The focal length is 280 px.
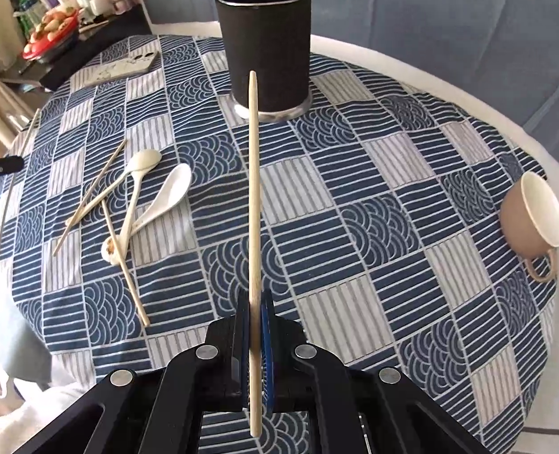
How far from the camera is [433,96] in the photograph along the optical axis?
364 millimetres

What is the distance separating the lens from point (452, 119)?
346 mm

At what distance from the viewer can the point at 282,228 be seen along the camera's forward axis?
27.4 cm

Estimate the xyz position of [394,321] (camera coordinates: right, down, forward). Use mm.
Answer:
(110, 88, 232)

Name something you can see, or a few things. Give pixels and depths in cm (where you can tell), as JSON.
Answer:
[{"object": "black holder", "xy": [265, 54], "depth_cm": 25.4}, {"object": "beige cup", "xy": [535, 219]}, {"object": "round table", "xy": [392, 65], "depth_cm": 40.6}]

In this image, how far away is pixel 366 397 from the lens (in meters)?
0.068

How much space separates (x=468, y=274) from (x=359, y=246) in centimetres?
13.7

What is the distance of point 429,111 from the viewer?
35.1 cm

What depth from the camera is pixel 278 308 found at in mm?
240

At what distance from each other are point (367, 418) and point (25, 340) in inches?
14.88

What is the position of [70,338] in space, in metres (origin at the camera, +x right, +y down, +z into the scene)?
(-0.223, 0.123, 0.217)

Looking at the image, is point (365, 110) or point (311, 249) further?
point (365, 110)

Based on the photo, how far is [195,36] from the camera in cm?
46.0

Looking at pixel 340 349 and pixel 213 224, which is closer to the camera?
pixel 340 349

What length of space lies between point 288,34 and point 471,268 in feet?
1.042

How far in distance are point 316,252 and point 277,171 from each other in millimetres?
101

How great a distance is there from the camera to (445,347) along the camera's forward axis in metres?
0.219

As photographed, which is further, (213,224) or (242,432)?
(213,224)
